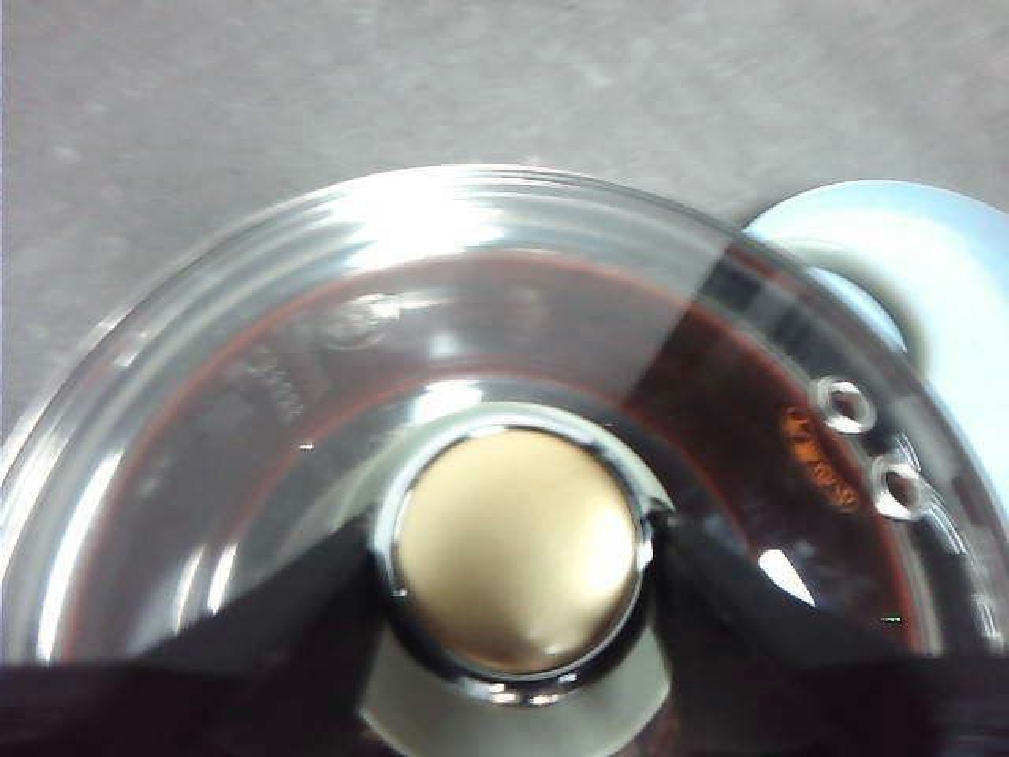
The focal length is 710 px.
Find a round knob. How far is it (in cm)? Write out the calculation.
Pixel: (516, 540)
Edges: (515, 428), (515, 674)
Size in the image = 674 - 428 = 246 px
Physical size ≈ 3.4 cm
Distance = focal length · physical size / size in the image = 710 · 3.4 / 246 = 9.8 cm
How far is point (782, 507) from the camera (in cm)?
18.4
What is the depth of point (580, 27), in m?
0.436
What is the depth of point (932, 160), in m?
0.410
